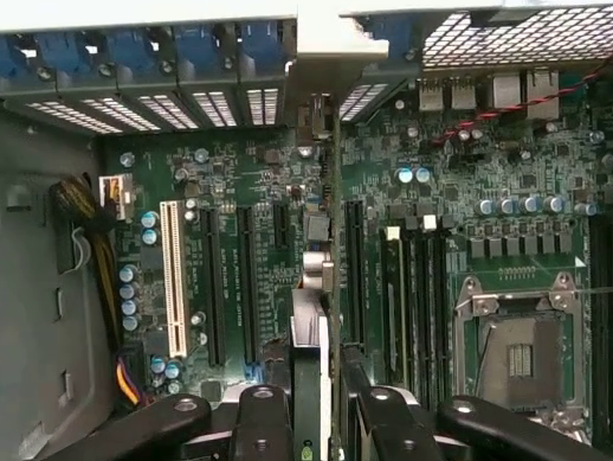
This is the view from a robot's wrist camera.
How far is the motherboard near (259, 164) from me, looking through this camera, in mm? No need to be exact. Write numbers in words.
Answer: Two hundred sixty-four millimetres.
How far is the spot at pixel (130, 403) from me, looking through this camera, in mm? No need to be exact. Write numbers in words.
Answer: Two hundred twenty-nine millimetres.
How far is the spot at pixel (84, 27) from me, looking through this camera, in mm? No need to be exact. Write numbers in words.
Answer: One hundred eleven millimetres.
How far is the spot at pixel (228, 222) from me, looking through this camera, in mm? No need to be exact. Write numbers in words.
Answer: Two hundred sixty-four millimetres.
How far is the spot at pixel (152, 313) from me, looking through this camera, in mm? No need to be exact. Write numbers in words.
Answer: Two hundred sixty-four millimetres.
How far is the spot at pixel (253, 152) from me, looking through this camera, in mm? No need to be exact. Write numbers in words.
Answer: Two hundred sixty-three millimetres.
